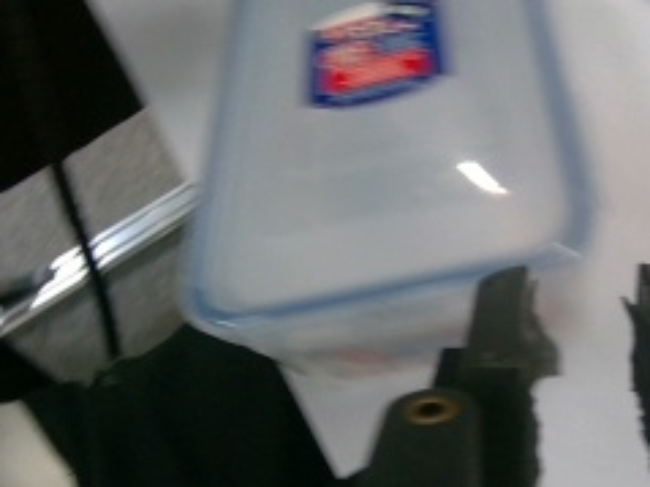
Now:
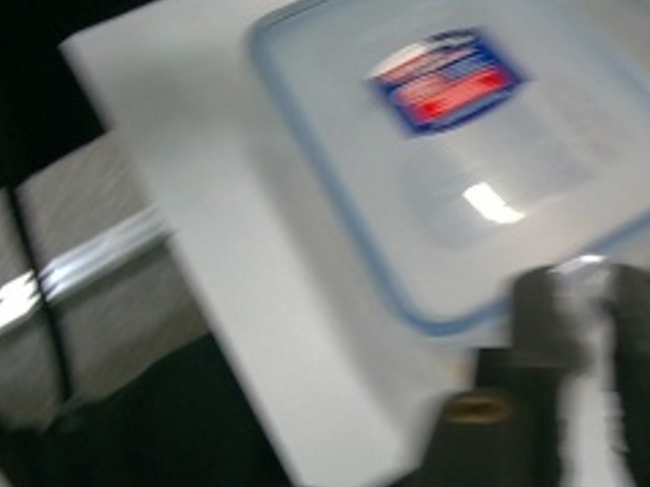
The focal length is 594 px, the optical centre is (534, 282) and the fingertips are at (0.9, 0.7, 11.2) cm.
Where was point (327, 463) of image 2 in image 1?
[343, 433]
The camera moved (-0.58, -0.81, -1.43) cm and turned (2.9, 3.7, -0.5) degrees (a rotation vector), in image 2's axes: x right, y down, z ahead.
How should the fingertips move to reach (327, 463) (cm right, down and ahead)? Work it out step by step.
Same point in image 1: (343, 433)
Lens distortion: small
With the camera's turn undone = (343, 433) rotated by (-2.9, -3.7, 0.5) degrees = (295, 468)
Disparity in x = 295 - 327 = -32 px
Pixels from centre = 295 - 534 = -239 px
Depth = (focal length × move right - pixels from centre × move ahead) / disparity = (594 × (-0.58) - (-239) × (-1.43)) / (-32) = (-344.52 - 341.77) / (-32) = -686.29 / (-32) = 21.4 cm
Right of the camera = (x - centre x) × depth / focal length = (327 - 534) × 21.4 / 594 = -7.5 cm
Down from the camera = (y - centre y) × depth / focal length = (463 - 282) × 21.4 / 594 = 6.5 cm
From the fingertips = (right, down, depth) - fingertips = (-7.5, 6.5, 21.4) - (0.9, 0.7, 11.2) = (-8.4, 5.8, 10.2) cm
Would the fingertips close on that exact spot? no
